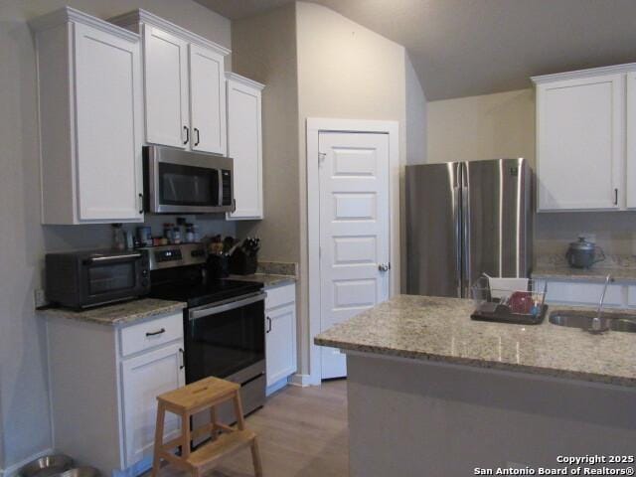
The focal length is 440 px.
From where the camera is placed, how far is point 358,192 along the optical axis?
3.53 meters

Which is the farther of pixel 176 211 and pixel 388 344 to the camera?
pixel 176 211

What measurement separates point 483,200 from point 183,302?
2.16 metres

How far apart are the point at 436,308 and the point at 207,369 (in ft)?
4.54

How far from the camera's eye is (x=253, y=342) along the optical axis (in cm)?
301

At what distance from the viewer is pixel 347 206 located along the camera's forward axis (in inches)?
139

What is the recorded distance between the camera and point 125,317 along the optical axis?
2105 millimetres

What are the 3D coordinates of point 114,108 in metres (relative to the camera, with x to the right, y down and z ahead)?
(-1.09, -0.69, 2.38)

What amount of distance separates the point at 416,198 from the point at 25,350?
266 centimetres

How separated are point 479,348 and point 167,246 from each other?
88.0 inches

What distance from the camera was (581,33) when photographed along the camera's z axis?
10.5ft

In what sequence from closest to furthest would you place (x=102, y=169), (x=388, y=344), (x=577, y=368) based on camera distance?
(x=577, y=368), (x=388, y=344), (x=102, y=169)

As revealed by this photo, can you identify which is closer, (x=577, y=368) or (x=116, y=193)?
(x=577, y=368)

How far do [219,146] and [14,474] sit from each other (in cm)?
219

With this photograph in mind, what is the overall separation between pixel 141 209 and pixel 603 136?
129 inches

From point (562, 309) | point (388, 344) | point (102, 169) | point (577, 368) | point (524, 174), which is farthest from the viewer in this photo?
point (524, 174)

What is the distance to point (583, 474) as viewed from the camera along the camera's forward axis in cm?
141

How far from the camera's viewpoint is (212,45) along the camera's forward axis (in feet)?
9.72

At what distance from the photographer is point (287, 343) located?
11.1ft

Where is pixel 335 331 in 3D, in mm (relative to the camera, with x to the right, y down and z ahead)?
(67, 356, 1702)

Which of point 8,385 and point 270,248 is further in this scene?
point 270,248

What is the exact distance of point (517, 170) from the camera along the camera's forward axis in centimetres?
313

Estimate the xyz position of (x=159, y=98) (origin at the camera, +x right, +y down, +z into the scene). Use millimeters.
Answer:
(-936, -824, 2625)
